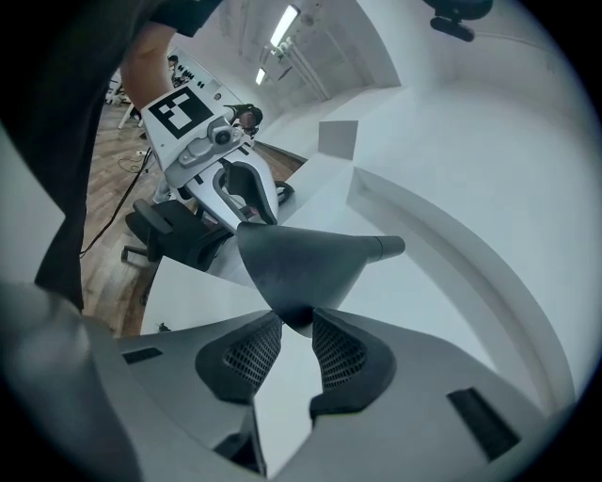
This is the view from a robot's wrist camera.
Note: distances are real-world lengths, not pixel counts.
Please determine how far apart pixel column 273, row 156 and pixel column 206, row 170 are. 255 centimetres
Please estimate how far pixel column 213, row 194 lies from pixel column 396, row 260. 62 centimetres
What depth would a depth sensor at the camera report for pixel column 273, row 156? 225 centimetres
i need the depth for pixel column 319, row 268 12 centimetres
does pixel column 213, row 194 sit further than 7 centimetres away from the lens
Return a boolean. true
